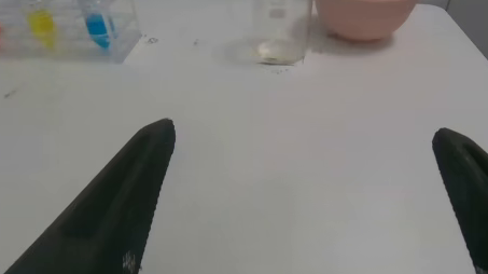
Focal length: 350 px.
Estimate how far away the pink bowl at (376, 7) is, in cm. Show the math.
Actual size ≈ 12.6 cm
Opposite edges: (316, 4), (415, 4)
Size in pixels = 415 - 316 = 99 px
Depth = focal length × actual size / size in pixels = 350 × 12.6 / 99 = 44.5 cm
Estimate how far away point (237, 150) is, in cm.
32.7
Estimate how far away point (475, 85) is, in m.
0.421
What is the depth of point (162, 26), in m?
0.533
